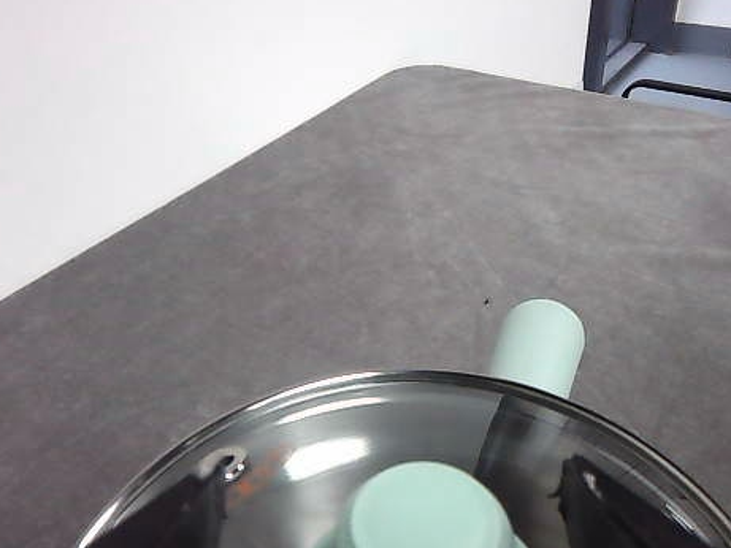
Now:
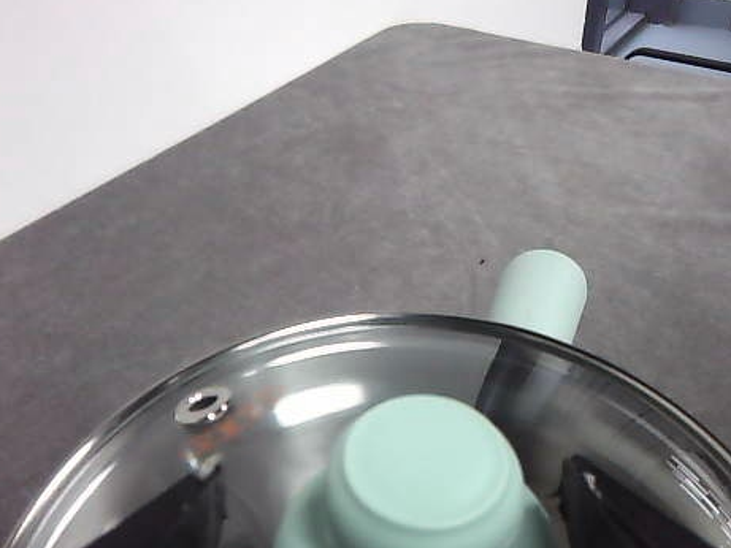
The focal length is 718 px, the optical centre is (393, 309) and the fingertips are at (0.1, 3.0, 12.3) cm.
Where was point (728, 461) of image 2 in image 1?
[715, 511]
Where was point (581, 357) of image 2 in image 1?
[576, 411]
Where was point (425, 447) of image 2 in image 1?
[426, 512]
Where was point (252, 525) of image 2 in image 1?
out of view
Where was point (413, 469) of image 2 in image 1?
[415, 533]
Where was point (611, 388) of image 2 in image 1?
[605, 441]
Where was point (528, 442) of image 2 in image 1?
[527, 491]
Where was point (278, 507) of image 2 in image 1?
out of view
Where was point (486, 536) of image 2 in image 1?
out of view
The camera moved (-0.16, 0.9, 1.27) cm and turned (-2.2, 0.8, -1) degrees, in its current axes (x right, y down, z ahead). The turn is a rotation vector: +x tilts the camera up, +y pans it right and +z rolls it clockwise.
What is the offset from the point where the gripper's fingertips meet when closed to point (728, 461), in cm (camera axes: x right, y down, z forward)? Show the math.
Match in image 1: (715, 511)
Lens distortion: small
Corrected for the turn = (715, 511) rotated by (2.2, -0.8, 1) degrees = (697, 486)
Disparity in x = 697 - 728 = -31 px
Pixels from centre = 697 - 393 = 304 px
Depth = (focal length × move right - pixels from centre × move ahead) / disparity = (718 × (-0.16) - 304 × 1.27) / (-31) = (-114.88 - 386.08) / (-31) = -500.96 / (-31) = 16.2 cm
Right of the camera = (x - centre x) × depth / focal length = (728 - 393) × 16.2 / 718 = 7.6 cm
Down from the camera = (y - centre y) × depth / focal length = (461 - 309) × 16.2 / 718 = 3.4 cm
From the fingertips = (right, down, depth) - fingertips = (7.6, 3.4, 16.2) - (0.1, 3.0, 12.3) = (7.5, 0.4, 3.9) cm
Would the fingertips close on that exact spot? no
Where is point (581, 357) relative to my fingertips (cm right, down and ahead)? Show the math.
Match in image 1: (576, 411)
Lens distortion: small
Corrected for the turn = (576, 411) rotated by (2.2, -0.8, 1) degrees = (563, 386)
Disparity in y = 386 - 357 = 29 px
Pixels from centre = 386 - 309 = 77 px
Depth = (focal length × move down - pixels from centre × move ahead) / disparity = (718 × 0.9 - 77 × 1.27) / 29 = (646.2 - 97.79) / 29 = 548.41 / 29 = 18.9 cm
Right of the camera = (x - centre x) × depth / focal length = (581 - 393) × 18.9 / 718 = 4.9 cm
Down from the camera = (y - centre y) × depth / focal length = (357 - 309) × 18.9 / 718 = 1.3 cm
From the fingertips = (right, down, depth) - fingertips = (4.9, 1.3, 18.9) - (0.1, 3.0, 12.3) = (4.8, -1.7, 6.6) cm
Would the fingertips close on that exact spot? no
